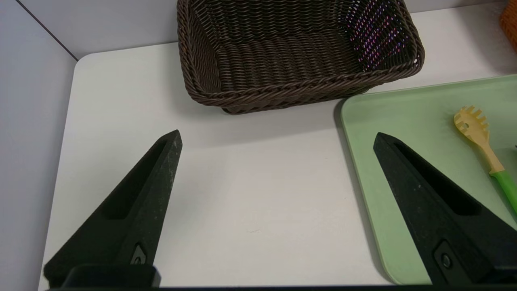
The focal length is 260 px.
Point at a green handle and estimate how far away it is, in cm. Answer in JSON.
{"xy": [503, 177], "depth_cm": 34.0}
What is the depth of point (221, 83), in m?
0.413
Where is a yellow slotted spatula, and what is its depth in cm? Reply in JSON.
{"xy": [471, 124], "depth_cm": 37.2}
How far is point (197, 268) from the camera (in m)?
0.324
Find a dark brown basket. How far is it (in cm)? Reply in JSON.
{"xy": [277, 53], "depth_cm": 43.7}
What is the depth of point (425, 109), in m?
0.398
